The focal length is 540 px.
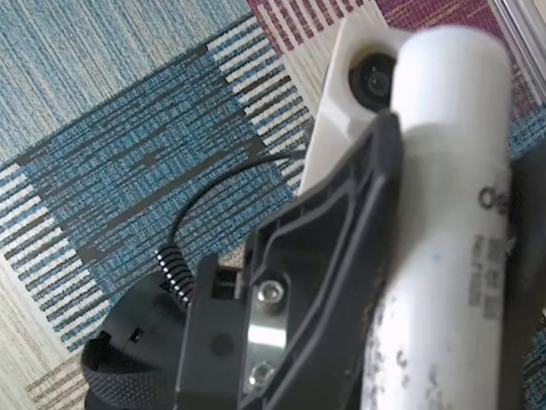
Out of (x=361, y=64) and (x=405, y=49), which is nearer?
(x=405, y=49)

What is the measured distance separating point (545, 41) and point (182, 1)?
0.454 metres

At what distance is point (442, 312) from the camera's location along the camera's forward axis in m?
0.083

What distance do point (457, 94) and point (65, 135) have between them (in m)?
0.681

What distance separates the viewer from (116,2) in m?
0.733

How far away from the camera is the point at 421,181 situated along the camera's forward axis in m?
0.090

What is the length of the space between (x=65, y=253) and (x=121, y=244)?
65mm

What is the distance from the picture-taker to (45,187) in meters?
0.711

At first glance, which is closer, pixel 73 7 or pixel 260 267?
pixel 260 267

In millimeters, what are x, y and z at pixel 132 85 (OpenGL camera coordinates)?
(-157, 125, -722)

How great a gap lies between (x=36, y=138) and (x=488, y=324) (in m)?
0.707

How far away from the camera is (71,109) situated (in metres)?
0.720

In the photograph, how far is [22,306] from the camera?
2.284ft

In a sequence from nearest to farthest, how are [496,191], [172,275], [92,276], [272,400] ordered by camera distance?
[496,191] < [272,400] < [172,275] < [92,276]

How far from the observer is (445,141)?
0.297 feet

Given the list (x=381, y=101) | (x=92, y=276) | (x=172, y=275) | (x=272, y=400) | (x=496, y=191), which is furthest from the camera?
(x=92, y=276)

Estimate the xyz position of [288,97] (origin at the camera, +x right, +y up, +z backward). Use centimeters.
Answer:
(2.7, 11.9, -71.5)

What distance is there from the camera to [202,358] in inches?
5.84

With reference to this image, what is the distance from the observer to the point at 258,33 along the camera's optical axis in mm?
725

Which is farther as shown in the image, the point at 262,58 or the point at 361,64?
the point at 262,58

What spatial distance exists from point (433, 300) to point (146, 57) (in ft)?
2.244

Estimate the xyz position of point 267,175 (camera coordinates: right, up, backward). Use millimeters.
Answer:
(0, 30, -705)

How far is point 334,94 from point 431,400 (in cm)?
12.1
